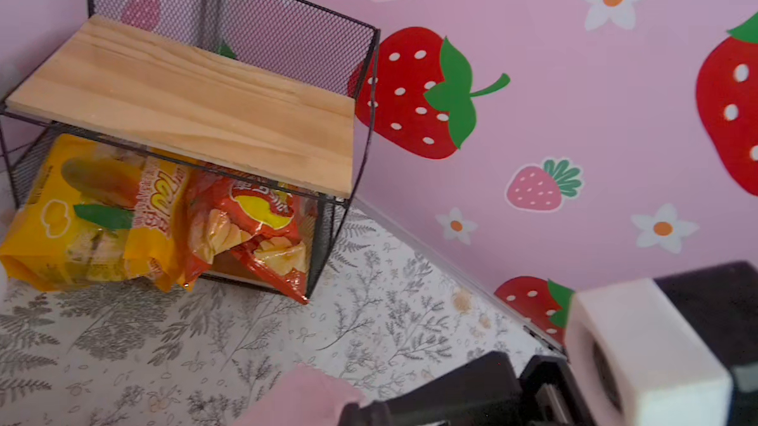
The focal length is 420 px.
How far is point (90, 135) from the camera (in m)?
0.35
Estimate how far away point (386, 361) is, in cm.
48.7
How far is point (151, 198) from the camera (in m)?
0.40
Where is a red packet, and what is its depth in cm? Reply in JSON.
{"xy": [250, 229], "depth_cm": 39.3}
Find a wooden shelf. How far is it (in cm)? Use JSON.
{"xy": [183, 97], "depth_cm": 40.3}
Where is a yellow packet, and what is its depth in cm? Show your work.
Pixel: (91, 217)
Endpoints: (25, 204), (174, 244)
Span in the image = sqrt((174 - 25)^2 + (244 - 204)^2) = 154 px
Real span ≈ 13.3 cm
Depth = focal length * real span / span in the image = 420 * 13.3 / 154 = 36.3 cm
